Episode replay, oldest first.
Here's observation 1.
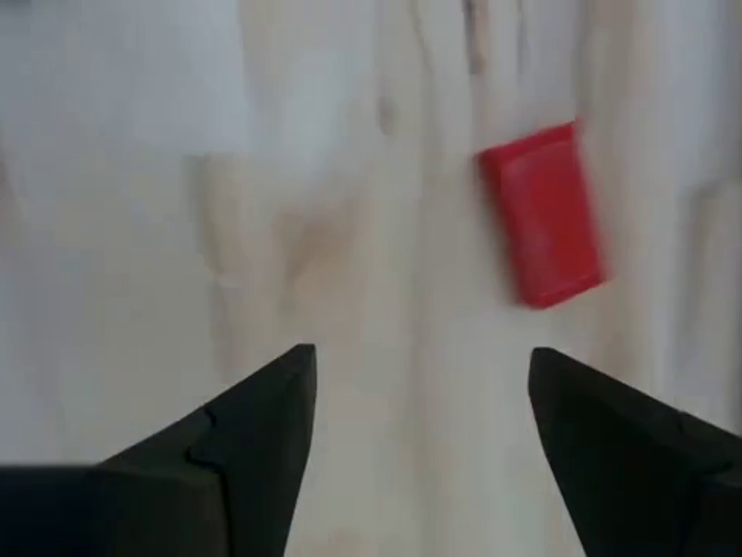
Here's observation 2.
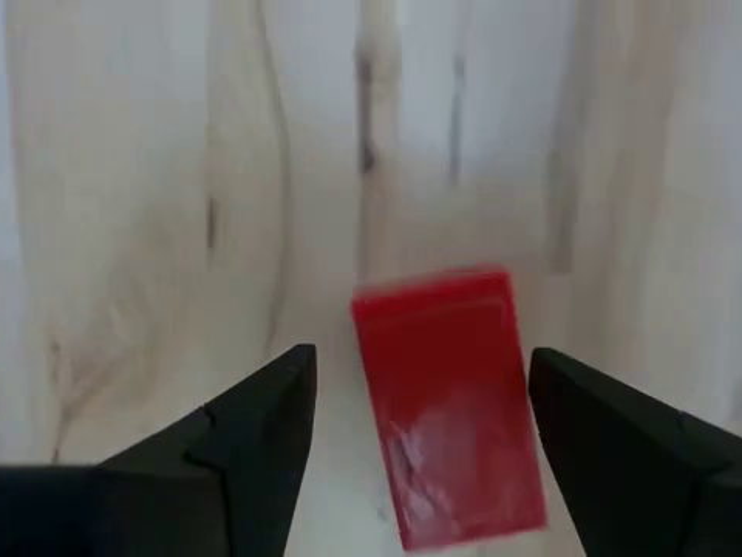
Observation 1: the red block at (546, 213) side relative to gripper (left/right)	Right.
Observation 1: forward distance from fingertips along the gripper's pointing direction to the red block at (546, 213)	8.1 centimeters.
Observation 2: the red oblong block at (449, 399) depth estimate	10.8 centimeters.
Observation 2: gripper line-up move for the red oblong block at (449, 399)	0.5 centimeters right and 0.6 centimeters down.
